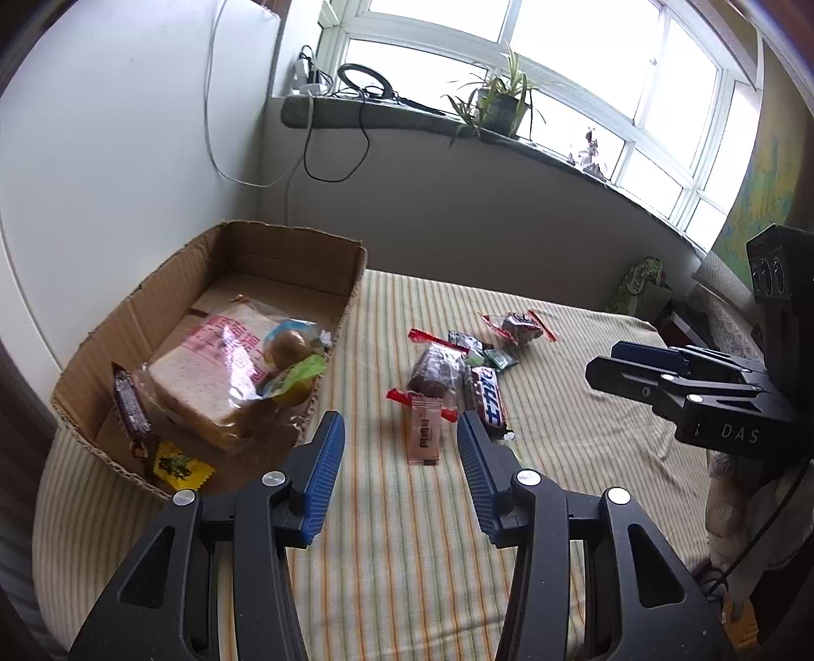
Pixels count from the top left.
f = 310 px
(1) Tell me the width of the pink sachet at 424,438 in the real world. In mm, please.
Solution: 21 millimeters
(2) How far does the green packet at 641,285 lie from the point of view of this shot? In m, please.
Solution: 0.769 meters
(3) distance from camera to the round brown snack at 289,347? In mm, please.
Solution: 186 millimeters
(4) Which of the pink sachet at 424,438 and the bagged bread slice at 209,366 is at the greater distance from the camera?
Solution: the pink sachet
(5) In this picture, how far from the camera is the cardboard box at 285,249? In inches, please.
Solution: 11.8 inches
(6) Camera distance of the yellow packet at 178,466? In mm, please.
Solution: 143 millimeters
